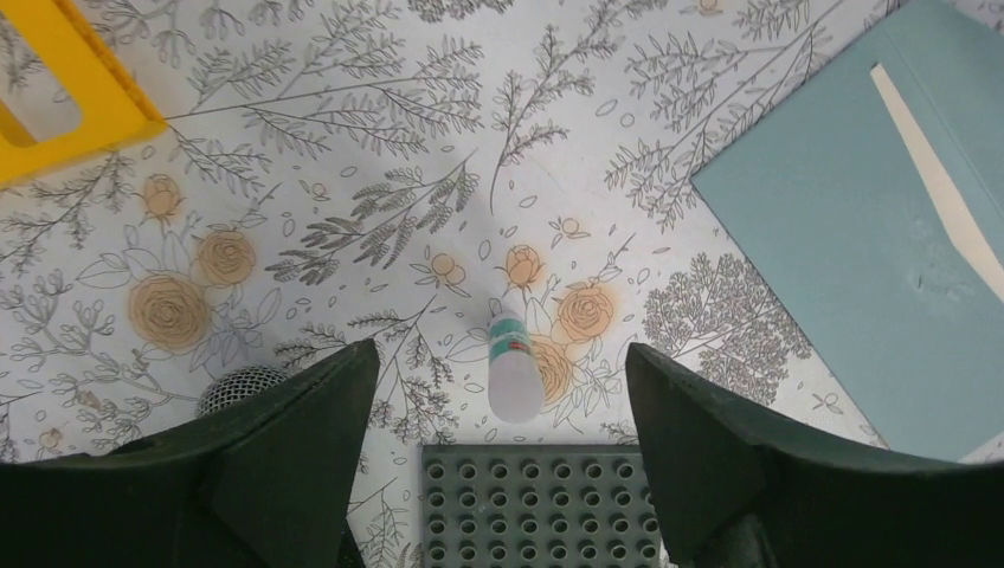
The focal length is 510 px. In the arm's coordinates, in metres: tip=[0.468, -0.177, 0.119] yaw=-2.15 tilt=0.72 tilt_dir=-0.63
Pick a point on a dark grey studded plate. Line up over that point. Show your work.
Dark grey studded plate: at (528, 505)
Spot straight below the gripper: (491, 295)
Error right in the image ≈ 0.019 m
Error up in the image ≈ -0.109 m
Image right, in the arm's axes = (cos(yaw), sin(yaw)) = (cos(-2.15), sin(-2.15)) = (-0.547, -0.837)
Image up, in the arm's axes = (-sin(yaw), cos(yaw)) = (0.837, -0.547)
Move = error right * image right + error up * image up = 0.019 * (-0.547, -0.837) + (-0.109) * (0.837, -0.547) = (-0.102, 0.044) m
Goal = tip + move = (0.468, -0.177) + (-0.102, 0.044) = (0.366, -0.133) m
Distance to move = sqrt((-0.102)^2 + 0.044^2) = 0.111 m
Lined up before the move (within 0.02 m)? 0.111 >= 0.02, so no
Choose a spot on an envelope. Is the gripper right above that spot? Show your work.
Envelope: at (851, 192)
Spot straight below the gripper: (491, 295)
Error right in the image ≈ 0.176 m
Error up in the image ≈ 0.051 m
Image right, in the arm's axes = (cos(yaw), sin(yaw)) = (cos(-2.15), sin(-2.15)) = (-0.547, -0.837)
Image up, in the arm's axes = (-sin(yaw), cos(yaw)) = (0.837, -0.547)
Move = error right * image right + error up * image up = 0.176 * (-0.547, -0.837) + 0.051 * (0.837, -0.547) = (-0.054, -0.175) m
Goal = tip + move = (0.468, -0.177) + (-0.054, -0.175) = (0.414, -0.352) m
Distance to move = sqrt((-0.054)^2 + (-0.175)^2) = 0.183 m
Lined up (within 0.02 m)? 0.183 >= 0.02, so no
